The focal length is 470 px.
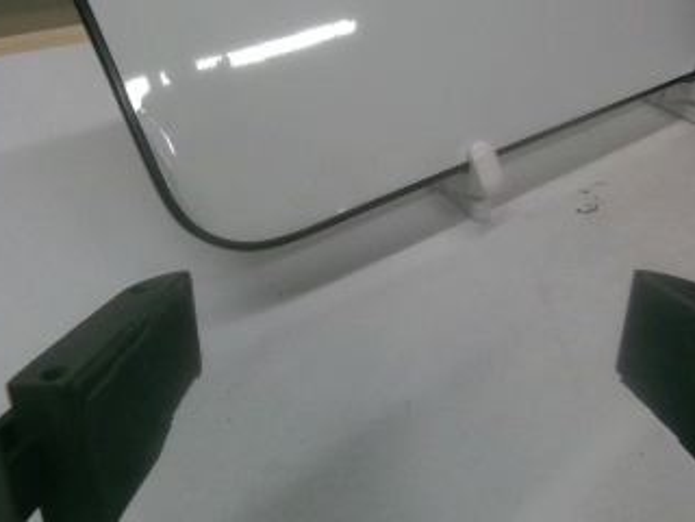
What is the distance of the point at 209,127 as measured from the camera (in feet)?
0.52

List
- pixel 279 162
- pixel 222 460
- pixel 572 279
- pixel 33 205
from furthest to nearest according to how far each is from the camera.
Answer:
pixel 33 205, pixel 572 279, pixel 279 162, pixel 222 460

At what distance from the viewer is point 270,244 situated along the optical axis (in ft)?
0.56

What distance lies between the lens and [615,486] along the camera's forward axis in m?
0.14

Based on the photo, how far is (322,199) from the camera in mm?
175

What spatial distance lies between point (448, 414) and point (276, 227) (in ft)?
0.29

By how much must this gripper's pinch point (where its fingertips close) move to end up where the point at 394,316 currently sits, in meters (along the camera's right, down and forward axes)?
(0.005, 0.014, 0.069)

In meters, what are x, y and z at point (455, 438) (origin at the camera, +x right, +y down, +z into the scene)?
(0.035, 0.057, 0.151)

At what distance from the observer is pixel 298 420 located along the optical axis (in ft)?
0.51

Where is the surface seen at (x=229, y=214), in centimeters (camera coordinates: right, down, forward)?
(-4.0, -1.6, 16.3)

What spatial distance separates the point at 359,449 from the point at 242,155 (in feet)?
0.34

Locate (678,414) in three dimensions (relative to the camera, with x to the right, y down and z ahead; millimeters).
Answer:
(56, 26, 77)

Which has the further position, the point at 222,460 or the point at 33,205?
the point at 33,205

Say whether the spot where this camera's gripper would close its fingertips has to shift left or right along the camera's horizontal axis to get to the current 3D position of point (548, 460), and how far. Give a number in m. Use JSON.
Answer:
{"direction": "right", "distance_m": 0.051}

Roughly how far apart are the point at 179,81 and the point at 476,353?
13.8 centimetres

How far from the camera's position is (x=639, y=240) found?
0.683ft

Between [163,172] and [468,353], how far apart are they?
0.400 ft

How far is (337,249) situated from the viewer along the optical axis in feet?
0.67

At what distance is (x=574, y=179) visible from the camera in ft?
0.78

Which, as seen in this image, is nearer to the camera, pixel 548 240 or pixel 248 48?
pixel 248 48

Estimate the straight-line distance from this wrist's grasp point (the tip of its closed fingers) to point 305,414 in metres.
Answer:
0.07

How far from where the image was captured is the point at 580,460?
0.480ft

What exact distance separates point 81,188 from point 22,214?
2.7 cm

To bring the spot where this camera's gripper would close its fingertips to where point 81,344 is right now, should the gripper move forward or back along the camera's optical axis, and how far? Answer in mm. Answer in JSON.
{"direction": "back", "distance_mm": 46}

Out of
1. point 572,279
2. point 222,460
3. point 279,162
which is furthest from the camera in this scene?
point 572,279

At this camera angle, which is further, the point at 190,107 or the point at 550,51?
the point at 550,51

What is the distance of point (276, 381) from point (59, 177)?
159mm
